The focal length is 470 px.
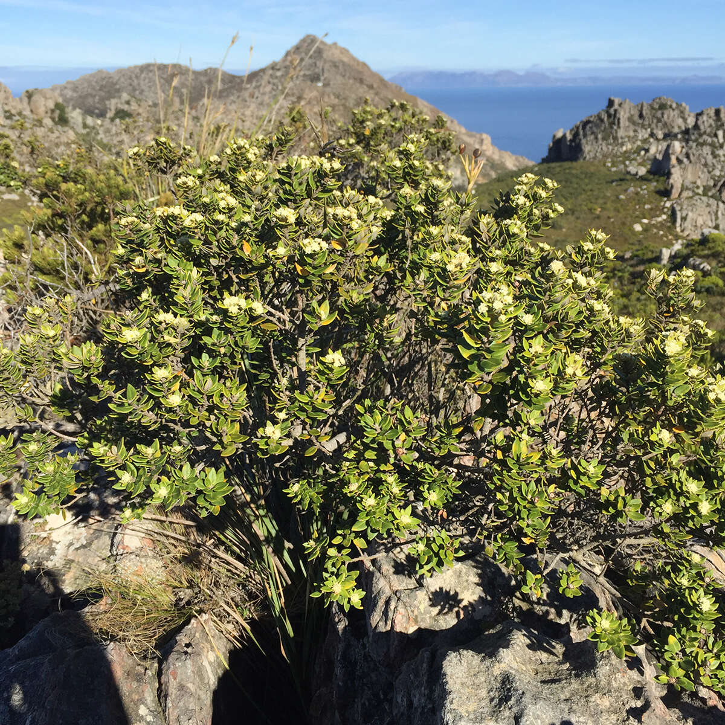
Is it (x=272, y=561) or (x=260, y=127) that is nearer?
(x=272, y=561)

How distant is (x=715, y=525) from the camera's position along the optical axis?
9.49 feet

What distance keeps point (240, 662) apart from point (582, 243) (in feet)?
16.9

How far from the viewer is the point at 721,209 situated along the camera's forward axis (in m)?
55.8

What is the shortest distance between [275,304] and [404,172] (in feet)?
6.46

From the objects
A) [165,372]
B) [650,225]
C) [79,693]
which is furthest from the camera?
[650,225]

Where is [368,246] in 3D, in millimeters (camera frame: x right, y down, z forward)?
(48, -976, 3953)

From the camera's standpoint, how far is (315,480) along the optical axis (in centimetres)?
370

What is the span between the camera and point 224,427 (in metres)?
3.07

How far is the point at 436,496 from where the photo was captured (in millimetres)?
3189

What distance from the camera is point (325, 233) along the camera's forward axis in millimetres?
3666

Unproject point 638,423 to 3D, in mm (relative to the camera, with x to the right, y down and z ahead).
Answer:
(1890, 416, 3213)

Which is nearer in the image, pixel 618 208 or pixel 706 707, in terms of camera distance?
pixel 706 707

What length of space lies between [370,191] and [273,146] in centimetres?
134

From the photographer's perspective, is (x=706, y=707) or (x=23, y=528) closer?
(x=706, y=707)

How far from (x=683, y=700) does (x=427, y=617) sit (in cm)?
166

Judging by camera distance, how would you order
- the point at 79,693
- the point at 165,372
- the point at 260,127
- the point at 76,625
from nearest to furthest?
the point at 165,372
the point at 79,693
the point at 76,625
the point at 260,127

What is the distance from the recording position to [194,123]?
12.3m

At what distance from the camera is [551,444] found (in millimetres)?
3260

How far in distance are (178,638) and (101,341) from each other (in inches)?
136

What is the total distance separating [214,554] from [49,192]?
22.5ft

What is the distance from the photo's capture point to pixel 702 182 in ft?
216

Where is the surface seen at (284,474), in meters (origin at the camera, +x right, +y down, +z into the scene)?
(-0.83, 1.19, 4.99)
